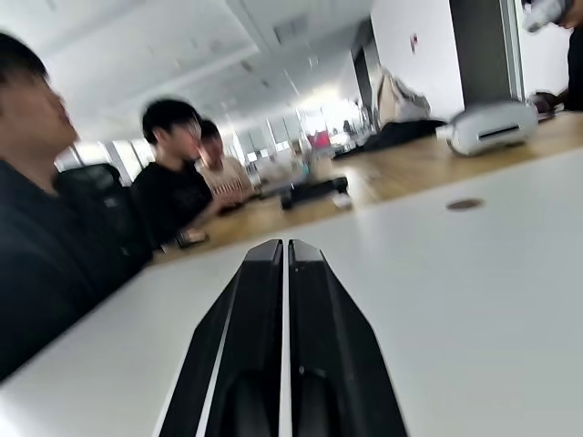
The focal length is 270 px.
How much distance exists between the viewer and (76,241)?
530 mm

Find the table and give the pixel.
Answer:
(492,264)

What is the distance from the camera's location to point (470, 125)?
637mm

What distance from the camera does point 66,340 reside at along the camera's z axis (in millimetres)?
433

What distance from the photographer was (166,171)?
0.99 meters

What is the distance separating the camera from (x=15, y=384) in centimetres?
34.8

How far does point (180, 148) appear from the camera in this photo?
3.261 feet

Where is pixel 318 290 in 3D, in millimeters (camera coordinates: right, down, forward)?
(6, 13, 66)

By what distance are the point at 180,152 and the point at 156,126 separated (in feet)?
0.38

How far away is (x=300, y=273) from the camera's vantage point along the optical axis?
0.236 ft

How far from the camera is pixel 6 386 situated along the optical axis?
0.35 metres

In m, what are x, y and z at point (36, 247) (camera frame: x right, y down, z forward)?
(-0.425, 0.019, 0.455)
